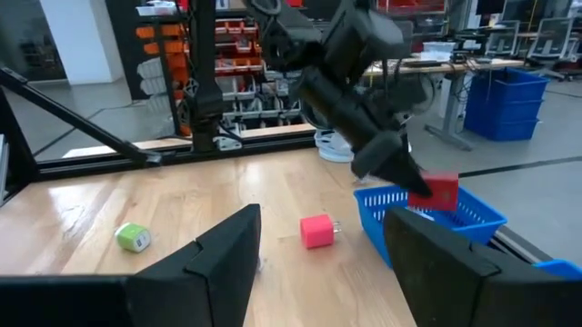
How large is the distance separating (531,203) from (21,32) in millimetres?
6667

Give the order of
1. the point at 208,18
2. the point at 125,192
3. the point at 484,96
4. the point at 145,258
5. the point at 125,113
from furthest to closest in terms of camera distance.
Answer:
the point at 125,113, the point at 484,96, the point at 125,192, the point at 208,18, the point at 145,258

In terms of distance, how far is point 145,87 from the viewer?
8.217ft

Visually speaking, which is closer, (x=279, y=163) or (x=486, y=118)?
(x=279, y=163)

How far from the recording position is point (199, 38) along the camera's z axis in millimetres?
528

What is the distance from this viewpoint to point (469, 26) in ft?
15.096

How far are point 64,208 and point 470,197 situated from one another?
0.653 meters

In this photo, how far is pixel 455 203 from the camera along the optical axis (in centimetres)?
35.8

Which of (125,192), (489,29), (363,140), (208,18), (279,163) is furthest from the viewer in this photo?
(489,29)

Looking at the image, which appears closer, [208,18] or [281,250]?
[281,250]

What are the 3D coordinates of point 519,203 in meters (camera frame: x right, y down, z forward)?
(1.465, 0.258, 1.876)

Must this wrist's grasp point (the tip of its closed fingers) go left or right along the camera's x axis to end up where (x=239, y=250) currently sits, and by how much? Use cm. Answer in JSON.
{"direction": "left", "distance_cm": 2.4}

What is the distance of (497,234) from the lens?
0.370 m

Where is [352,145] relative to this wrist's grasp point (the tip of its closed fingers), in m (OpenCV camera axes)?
(0.063, -0.040, 0.252)

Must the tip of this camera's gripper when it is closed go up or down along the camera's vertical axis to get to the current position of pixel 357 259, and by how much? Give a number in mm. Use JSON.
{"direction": "down", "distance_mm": 104}

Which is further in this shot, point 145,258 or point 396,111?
point 145,258

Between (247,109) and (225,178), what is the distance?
6.047 feet

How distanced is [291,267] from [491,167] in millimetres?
2522

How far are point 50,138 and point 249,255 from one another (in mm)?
3826

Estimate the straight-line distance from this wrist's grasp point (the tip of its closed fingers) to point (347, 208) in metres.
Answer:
0.382

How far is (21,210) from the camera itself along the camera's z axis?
1.687 ft

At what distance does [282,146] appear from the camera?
70.2 cm

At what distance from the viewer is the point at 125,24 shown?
3470 millimetres

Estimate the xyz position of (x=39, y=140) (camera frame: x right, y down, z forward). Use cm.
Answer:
(-255.5, -23.0, 294.9)

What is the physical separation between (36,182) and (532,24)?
7073 millimetres

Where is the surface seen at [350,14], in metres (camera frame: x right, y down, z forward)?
(0.062, -0.157, 0.308)

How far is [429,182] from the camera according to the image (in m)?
0.352
